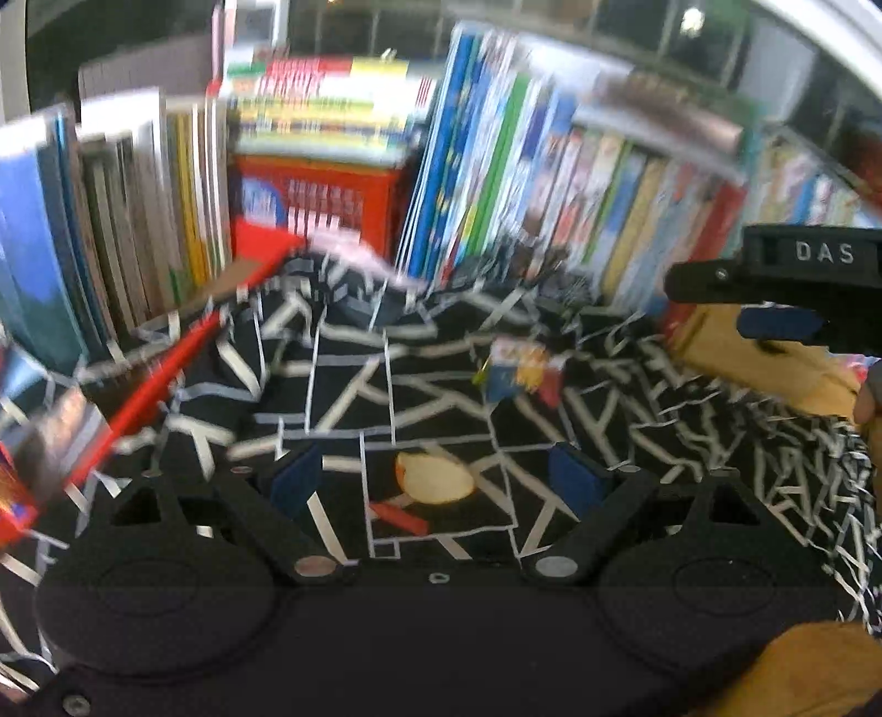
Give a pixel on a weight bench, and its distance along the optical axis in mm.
No weight bench visible
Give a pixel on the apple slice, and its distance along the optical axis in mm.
<435, 479>, 307 millimeters
